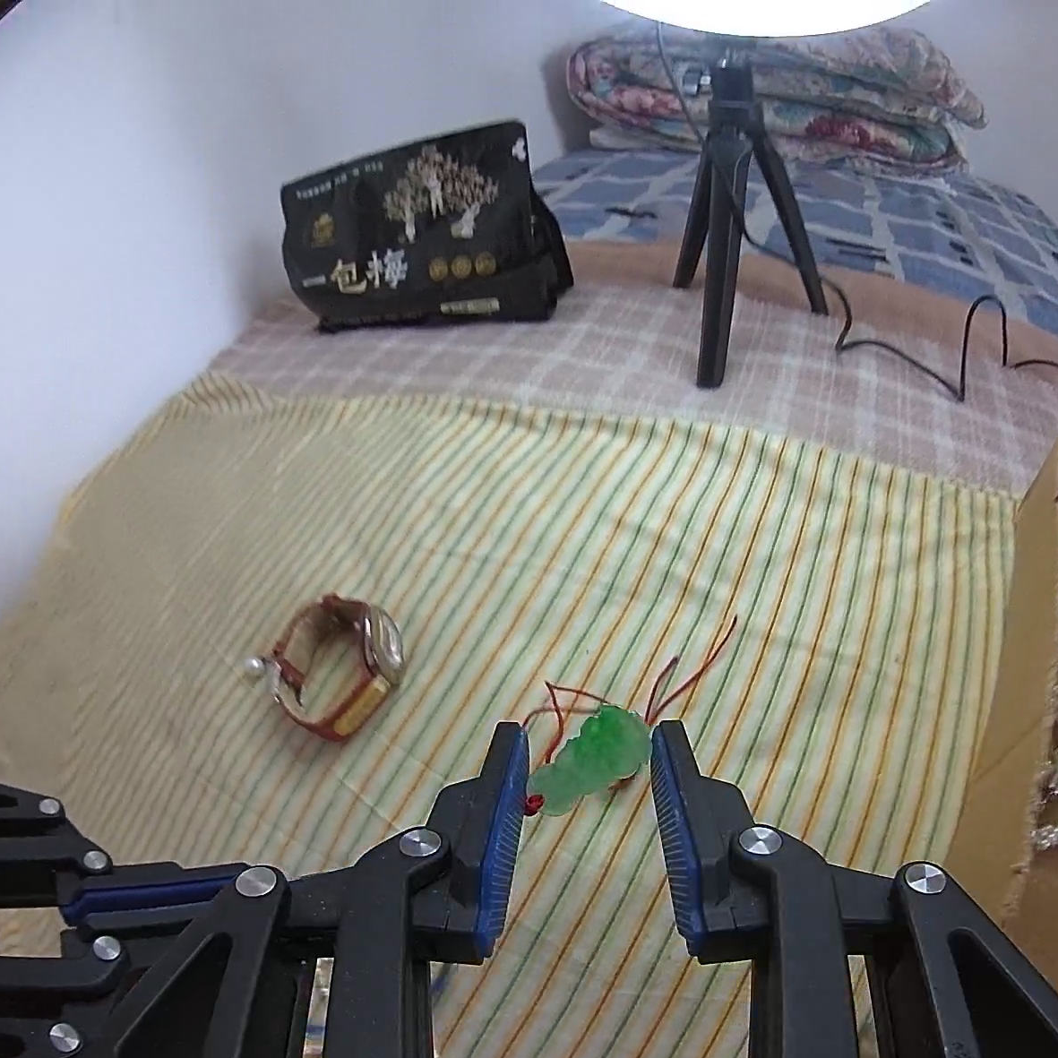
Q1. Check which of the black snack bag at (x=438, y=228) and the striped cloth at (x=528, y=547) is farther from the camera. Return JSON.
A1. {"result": "black snack bag"}

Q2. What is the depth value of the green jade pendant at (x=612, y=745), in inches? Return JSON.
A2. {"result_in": 4.7}

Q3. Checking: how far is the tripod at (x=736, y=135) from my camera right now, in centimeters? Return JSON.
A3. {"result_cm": 21.8}

